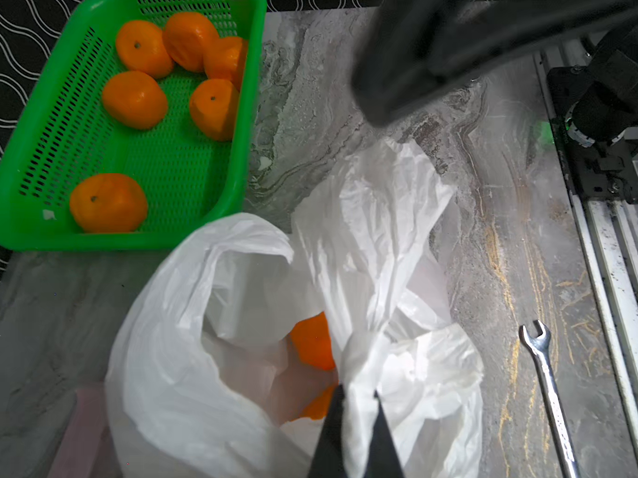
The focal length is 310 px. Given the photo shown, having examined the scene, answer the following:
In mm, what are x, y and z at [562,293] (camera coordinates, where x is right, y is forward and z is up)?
(274, 318, -58)

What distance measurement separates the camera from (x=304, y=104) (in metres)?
0.471

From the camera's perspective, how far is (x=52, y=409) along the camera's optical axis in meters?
0.387

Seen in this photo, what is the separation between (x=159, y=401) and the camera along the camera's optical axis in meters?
0.106

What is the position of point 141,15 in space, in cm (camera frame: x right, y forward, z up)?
(-26.1, 50.2, 31.6)

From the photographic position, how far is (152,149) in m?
0.485

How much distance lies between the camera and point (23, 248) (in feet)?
1.149

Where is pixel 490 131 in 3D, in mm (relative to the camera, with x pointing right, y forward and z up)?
(239, 401, 140)

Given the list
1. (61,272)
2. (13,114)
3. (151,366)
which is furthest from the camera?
(13,114)

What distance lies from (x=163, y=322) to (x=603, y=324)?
1.336 ft

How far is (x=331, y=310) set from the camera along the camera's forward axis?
11.9 cm

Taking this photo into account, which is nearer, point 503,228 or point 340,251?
point 340,251

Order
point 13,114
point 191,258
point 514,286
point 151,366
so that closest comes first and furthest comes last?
point 151,366 < point 191,258 < point 514,286 < point 13,114

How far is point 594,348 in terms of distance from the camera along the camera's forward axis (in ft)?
0.968

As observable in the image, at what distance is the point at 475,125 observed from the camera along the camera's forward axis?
16.10 inches

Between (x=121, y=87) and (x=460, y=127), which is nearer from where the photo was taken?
(x=460, y=127)

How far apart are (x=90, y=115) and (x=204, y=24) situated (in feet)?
0.644

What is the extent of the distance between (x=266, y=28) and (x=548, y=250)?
1.773 ft

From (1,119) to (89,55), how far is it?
0.146 meters

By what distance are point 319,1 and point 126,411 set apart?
2.203 feet

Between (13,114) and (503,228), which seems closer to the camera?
(503,228)

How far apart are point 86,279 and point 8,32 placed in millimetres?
357

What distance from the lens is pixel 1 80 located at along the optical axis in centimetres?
48.9
